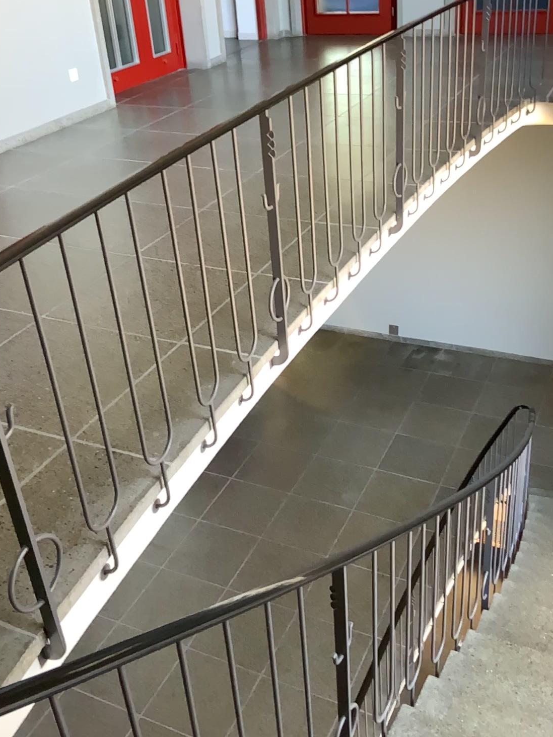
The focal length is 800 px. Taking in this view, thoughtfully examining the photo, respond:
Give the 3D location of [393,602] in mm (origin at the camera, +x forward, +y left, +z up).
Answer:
(2778, -399, -797)

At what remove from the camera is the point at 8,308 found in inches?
128

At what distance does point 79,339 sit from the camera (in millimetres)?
1883

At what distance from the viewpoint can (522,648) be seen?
3847 millimetres

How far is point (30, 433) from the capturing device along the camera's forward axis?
8.07ft

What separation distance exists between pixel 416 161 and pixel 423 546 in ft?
7.41

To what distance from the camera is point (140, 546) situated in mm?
2436

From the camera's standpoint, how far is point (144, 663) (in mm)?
1697

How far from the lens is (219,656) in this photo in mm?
1861

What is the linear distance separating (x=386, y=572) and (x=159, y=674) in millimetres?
1120

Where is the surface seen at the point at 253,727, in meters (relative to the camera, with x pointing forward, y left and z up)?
(1.99, 0.05, -0.87)

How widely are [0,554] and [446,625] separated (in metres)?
2.11

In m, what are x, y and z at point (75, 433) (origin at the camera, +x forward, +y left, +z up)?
(2.49, 0.61, -0.20)

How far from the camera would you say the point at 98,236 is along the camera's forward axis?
2131 millimetres

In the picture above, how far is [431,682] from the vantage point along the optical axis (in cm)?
331
